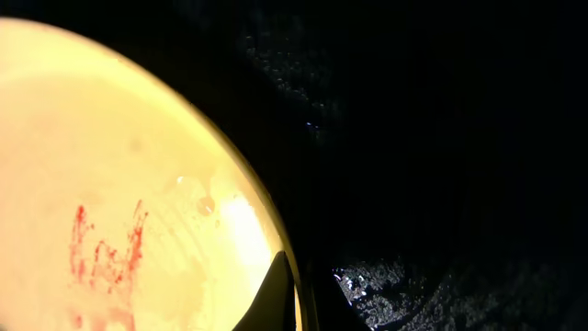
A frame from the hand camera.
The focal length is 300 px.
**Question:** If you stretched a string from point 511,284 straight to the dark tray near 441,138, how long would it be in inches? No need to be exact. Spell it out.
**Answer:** two inches

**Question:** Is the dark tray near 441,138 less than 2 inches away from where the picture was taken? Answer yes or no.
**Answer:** no

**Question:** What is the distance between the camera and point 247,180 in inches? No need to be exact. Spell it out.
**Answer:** four inches

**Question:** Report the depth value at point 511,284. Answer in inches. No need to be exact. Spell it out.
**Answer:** three inches

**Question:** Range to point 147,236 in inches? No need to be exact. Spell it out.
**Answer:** four inches

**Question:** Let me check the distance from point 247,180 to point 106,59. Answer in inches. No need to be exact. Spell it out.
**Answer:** two inches

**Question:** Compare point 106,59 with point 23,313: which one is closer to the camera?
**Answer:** point 106,59

